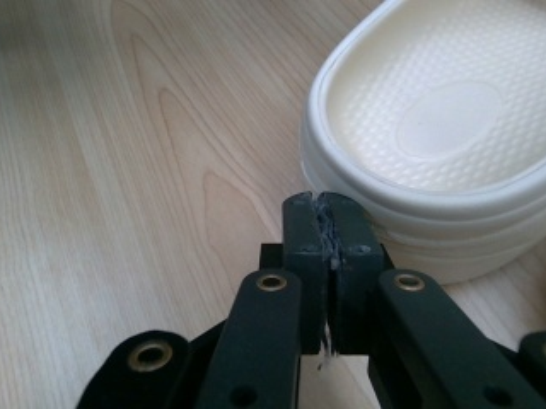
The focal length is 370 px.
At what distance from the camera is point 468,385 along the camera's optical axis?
47mm

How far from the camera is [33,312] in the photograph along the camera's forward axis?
0.144m

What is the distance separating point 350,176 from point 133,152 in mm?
115

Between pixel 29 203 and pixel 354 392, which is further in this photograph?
pixel 29 203

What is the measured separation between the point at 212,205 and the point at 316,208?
6.7 cm

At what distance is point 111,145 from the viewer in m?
0.177

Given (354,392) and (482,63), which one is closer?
(354,392)

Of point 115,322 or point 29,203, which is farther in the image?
point 29,203

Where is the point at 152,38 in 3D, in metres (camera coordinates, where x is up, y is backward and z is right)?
(0.093, -0.209, -0.067)

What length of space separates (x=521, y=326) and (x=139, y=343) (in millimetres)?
119

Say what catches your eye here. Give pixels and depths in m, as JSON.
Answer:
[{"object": "cream clog", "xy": [475, 128], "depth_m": 0.133}, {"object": "wooden table", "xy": [99, 171], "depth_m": 0.171}]

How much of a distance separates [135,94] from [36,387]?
134 millimetres

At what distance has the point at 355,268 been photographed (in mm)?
76

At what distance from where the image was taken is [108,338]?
13.5 cm

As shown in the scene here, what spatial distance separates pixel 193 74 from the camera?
7.53 inches

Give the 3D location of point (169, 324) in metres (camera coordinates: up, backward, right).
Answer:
(-0.043, -0.134, -0.037)

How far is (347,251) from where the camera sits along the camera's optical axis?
7.7 cm

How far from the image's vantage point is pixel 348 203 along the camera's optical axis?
0.316 feet
